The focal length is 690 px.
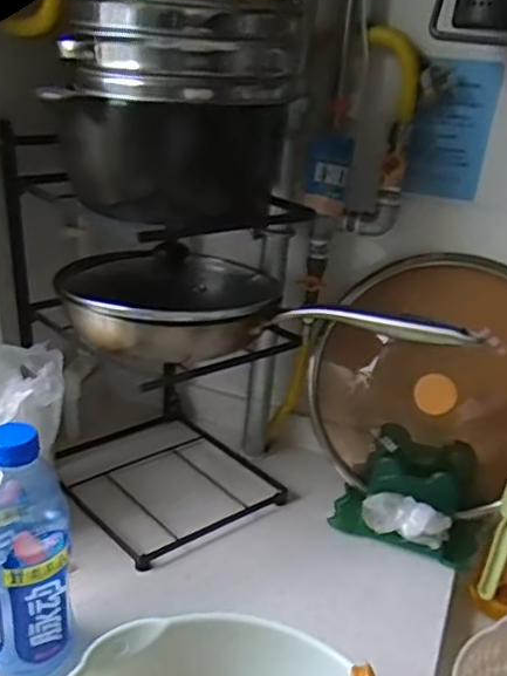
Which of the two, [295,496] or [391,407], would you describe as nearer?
[295,496]

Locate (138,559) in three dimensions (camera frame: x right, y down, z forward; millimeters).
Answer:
(-128, 247, 751)

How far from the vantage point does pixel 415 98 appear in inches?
31.34

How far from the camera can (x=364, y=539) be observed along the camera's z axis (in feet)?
2.68

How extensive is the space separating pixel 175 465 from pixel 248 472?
0.335 feet

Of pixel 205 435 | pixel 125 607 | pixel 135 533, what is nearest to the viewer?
pixel 125 607

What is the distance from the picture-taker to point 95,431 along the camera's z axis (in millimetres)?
991

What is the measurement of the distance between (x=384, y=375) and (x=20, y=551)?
0.62 meters

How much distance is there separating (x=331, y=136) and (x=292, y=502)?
1.488ft

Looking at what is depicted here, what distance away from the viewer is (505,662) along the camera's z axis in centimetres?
66.8

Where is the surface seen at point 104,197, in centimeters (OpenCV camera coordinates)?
(-14.2, -13.3, 66.2)

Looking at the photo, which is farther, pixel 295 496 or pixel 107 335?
pixel 295 496

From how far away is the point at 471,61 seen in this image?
2.604 ft

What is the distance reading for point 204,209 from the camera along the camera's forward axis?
2.265 feet

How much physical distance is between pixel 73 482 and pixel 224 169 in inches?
17.15

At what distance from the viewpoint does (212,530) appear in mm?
821

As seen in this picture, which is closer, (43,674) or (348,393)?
(43,674)

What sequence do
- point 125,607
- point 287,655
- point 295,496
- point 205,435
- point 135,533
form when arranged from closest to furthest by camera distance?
point 287,655 < point 125,607 < point 135,533 < point 295,496 < point 205,435

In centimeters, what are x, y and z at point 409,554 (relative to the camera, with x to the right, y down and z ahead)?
(18.3, 25.5, 80.5)

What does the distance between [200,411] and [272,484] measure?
0.19m

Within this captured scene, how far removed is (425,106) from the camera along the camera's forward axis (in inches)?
32.06

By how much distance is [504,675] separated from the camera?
2.183ft

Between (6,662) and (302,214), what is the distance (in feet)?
1.81
